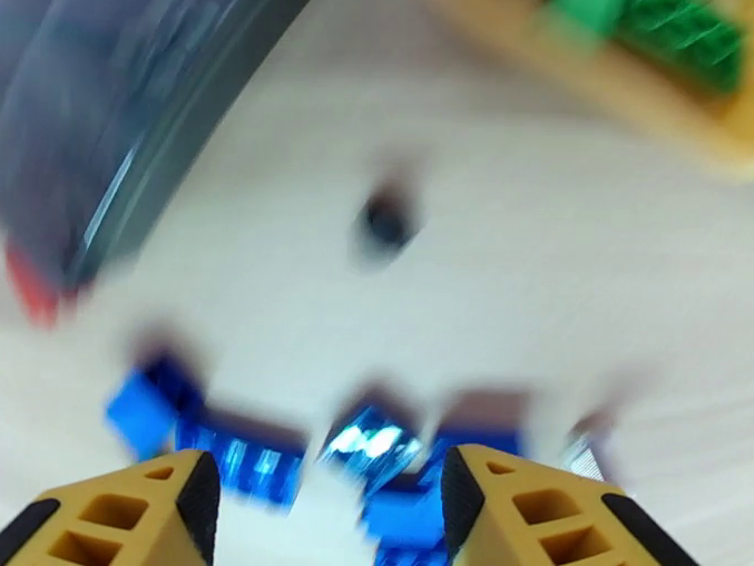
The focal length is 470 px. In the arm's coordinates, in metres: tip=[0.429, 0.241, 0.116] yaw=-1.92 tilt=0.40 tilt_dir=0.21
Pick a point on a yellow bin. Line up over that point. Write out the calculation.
Yellow bin: pixel (531, 56)
Going straight down, the gripper lands at: (385, 321)
Offset right in the image ≈ 0.060 m
Offset up in the image ≈ 0.109 m
Image right, in the arm's axes = (cos(yaw), sin(yaw)) = (cos(-1.92), sin(-1.92)) = (-0.342, -0.940)
Image up, in the arm's axes = (-sin(yaw), cos(yaw)) = (0.940, -0.342)
Move = offset right × image right + offset up × image up = 0.060 × (-0.342, -0.940) + 0.109 × (0.940, -0.342) = (0.082, -0.094) m
New position = tip + move = (0.429, 0.241) + (0.082, -0.094) = (0.511, 0.147) m
Distance to move = √(0.082² + (-0.094)²) = 0.125 m
Lined up before moving (within 0.02 m)? 0.125 ≥ 0.02, so no
